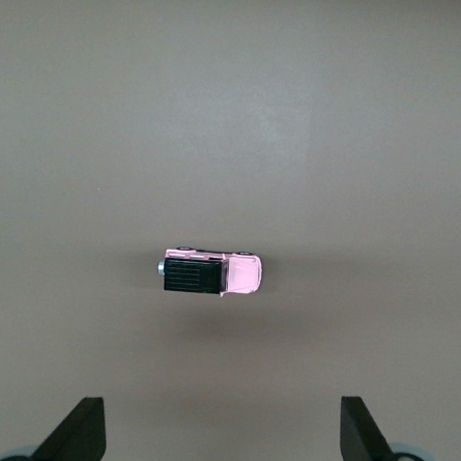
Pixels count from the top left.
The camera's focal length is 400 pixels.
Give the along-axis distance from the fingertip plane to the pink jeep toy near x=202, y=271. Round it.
roughly 33 centimetres
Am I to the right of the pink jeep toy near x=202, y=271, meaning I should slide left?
yes
